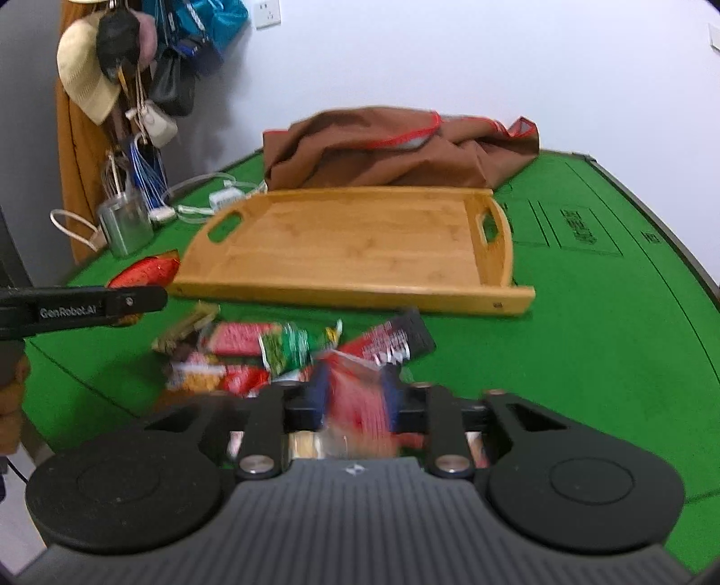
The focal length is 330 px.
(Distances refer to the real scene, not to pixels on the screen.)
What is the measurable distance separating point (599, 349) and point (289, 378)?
251mm

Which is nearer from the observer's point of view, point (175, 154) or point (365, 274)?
point (365, 274)

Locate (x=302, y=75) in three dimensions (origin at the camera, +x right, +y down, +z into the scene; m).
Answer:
(-0.156, -0.626, 0.848)

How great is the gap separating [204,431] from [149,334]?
11.55 inches

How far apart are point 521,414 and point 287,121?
41.79 inches

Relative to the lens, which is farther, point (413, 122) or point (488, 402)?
point (413, 122)

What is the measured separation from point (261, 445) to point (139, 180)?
100.6 centimetres

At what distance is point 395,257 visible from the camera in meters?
0.352

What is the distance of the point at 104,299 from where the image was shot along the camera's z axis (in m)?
0.147

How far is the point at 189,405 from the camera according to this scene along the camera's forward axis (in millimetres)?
76

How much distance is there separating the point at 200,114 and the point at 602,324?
1270mm

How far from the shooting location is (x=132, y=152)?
75.2cm

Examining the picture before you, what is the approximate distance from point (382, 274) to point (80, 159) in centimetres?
102.8

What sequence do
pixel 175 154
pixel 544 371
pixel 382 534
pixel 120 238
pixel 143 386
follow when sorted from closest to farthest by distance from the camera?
pixel 382 534
pixel 544 371
pixel 143 386
pixel 120 238
pixel 175 154

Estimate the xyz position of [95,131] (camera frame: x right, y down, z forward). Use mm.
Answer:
(-788, -468, 707)

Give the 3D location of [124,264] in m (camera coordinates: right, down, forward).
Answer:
(-0.369, -0.034, 0.444)

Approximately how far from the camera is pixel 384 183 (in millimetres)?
486

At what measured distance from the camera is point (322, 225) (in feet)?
1.429

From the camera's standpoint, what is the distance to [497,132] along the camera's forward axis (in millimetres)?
569

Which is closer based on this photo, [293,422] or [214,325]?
[293,422]

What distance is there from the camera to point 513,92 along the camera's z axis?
715 millimetres

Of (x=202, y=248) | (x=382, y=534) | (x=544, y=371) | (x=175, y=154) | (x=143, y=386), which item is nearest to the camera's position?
(x=382, y=534)

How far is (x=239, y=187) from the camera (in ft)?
2.177
